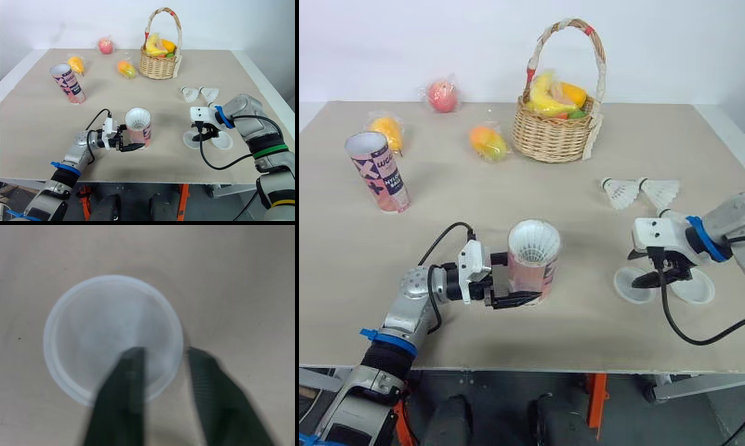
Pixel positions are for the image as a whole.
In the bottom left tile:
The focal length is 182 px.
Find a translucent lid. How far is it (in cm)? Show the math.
Position in the image: (103, 333)
Edge pixels: (43, 346), (182, 332)
Size in the image = √((182 - 43)² + (346 - 332)²) = 140 px
Physical size ≈ 7.5 cm
Distance from the camera = focal length × physical size / size in the image = 182 × 7.5 / 140 = 9.8 cm
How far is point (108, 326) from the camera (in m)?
0.103
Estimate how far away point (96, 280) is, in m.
0.095
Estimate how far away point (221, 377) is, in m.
0.070
